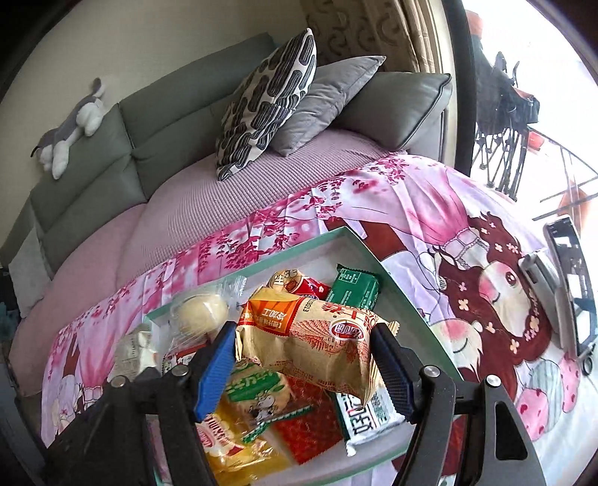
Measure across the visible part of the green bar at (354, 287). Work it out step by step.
Real size: about 4.4 cm
Endpoints: (333, 282), (378, 294)
Apparent size = sqrt((378 - 333)^2 + (294 - 282)^2) = 47 px
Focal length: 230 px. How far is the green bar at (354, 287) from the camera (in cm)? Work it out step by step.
Distance = focal length * real size / apparent size = 230 * 4.4 / 47 = 21.5 cm
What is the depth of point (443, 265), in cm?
23.0
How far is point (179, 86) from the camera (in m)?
0.648
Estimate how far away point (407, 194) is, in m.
0.327
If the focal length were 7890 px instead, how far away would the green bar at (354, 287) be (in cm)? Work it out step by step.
Distance = focal length * real size / apparent size = 7890 * 4.4 / 47 = 738.6 cm
